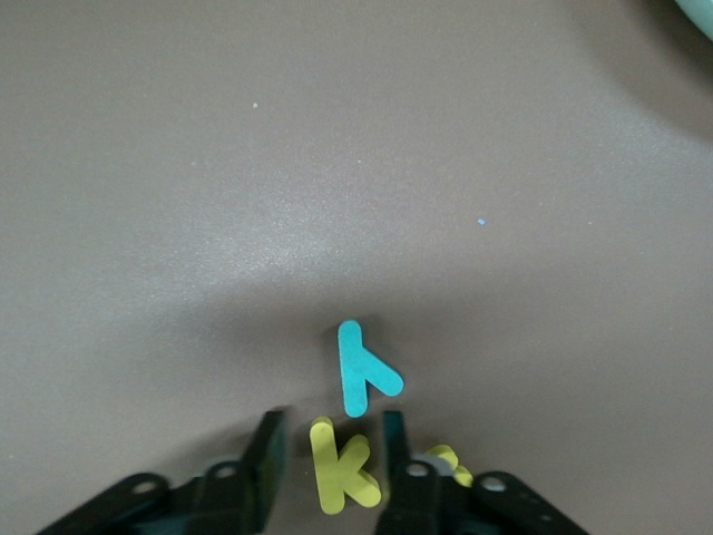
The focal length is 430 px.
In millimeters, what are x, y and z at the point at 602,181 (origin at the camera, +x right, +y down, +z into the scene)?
(98, -37, 173)

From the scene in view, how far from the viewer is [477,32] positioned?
0.169 meters

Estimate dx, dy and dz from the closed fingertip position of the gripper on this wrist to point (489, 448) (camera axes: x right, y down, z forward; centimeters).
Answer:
(6.1, 0.6, 0.3)

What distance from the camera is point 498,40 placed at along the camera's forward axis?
0.558 feet

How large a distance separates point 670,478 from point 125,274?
0.227 metres

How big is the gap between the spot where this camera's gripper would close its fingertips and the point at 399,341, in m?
0.044

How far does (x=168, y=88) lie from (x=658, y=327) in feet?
0.700

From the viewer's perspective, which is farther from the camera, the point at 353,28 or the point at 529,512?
the point at 353,28

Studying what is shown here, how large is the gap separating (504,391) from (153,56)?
0.604 feet

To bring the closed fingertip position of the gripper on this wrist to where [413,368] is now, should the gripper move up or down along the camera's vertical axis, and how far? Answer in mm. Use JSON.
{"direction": "up", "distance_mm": 26}

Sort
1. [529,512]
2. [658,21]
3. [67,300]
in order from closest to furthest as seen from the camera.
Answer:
[529,512] → [67,300] → [658,21]

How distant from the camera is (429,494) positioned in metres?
0.106

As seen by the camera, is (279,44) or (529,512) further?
(279,44)

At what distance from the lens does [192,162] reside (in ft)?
0.524

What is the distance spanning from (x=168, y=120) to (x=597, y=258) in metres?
0.174

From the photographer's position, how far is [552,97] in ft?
0.563

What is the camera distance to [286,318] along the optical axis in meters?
0.162

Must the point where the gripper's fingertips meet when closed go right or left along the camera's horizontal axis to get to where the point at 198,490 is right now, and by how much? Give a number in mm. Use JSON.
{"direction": "left", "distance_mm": 30}

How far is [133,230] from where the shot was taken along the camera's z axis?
0.158 metres

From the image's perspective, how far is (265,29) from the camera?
0.163 metres

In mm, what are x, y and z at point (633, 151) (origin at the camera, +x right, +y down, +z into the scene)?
(111, -49, 174)

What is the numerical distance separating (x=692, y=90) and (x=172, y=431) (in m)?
0.246

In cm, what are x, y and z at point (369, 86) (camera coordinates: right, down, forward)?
(0.4, -7.2, 16.6)

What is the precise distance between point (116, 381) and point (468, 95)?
171mm

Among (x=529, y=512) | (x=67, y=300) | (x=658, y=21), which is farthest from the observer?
(x=658, y=21)

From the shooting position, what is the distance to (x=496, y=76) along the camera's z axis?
170 millimetres
